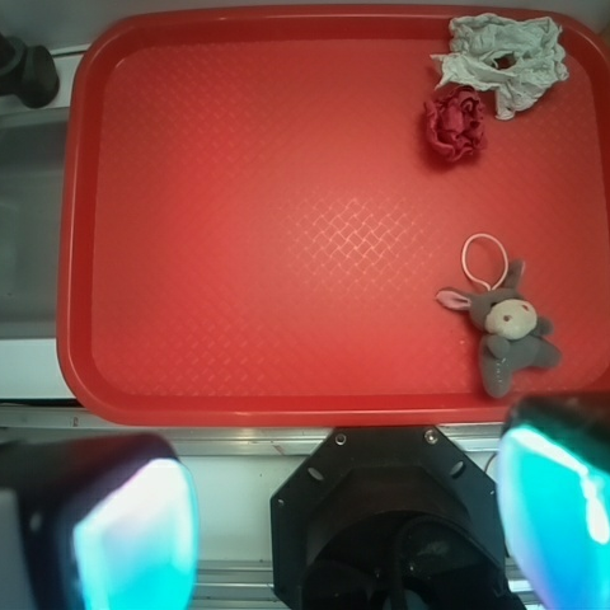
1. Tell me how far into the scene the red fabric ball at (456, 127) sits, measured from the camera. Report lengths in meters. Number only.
0.258
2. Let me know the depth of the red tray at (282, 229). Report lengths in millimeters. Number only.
295
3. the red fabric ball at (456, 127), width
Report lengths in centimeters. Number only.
3.8
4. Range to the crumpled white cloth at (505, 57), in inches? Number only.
11.2
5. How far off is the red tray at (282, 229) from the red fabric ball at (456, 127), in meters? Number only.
0.133
